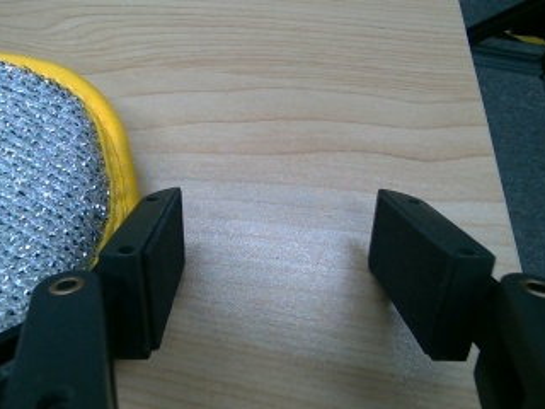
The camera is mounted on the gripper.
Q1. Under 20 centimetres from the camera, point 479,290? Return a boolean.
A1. True

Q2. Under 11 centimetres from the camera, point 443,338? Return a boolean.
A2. True

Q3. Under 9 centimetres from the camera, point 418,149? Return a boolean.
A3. False

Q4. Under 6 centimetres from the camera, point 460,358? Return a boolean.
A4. False

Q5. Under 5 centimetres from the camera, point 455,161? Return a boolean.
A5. False

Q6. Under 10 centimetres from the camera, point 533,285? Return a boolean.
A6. True

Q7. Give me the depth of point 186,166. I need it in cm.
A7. 12.3

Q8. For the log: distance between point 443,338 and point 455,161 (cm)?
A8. 7.7

